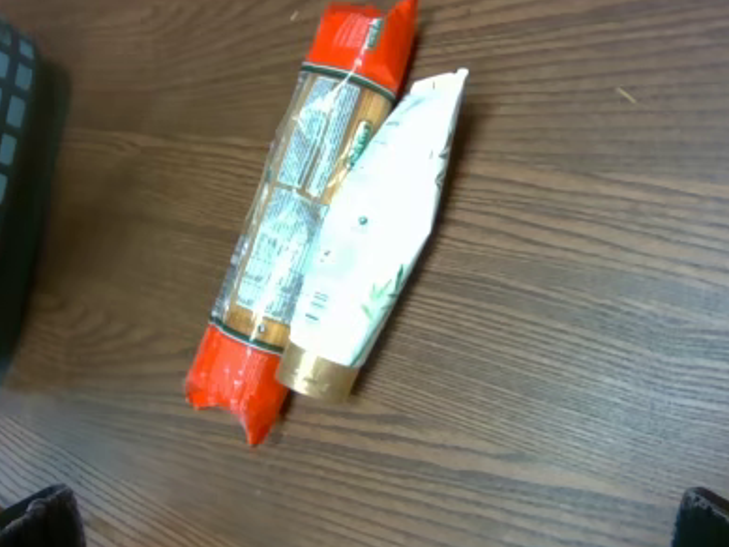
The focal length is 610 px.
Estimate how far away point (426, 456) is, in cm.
36.4
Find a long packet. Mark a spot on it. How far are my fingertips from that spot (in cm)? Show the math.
Where the fingertips would meet: at (373, 521), depth ≈ 9.5 cm
Long packet: at (353, 68), depth ≈ 38.6 cm
Forward = object depth − fingertip depth = 38.6 − 9.5 = 29.1 cm
Right of the fingertips ≈ -1.4 cm
Down from the fingertips ≈ -18.1 cm
Straight-line distance = √(forward² + right² + down²) = √(29.1² + (-1.4)² + (-18.1)²) = 34.3 cm
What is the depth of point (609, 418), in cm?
32.0
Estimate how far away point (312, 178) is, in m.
0.391
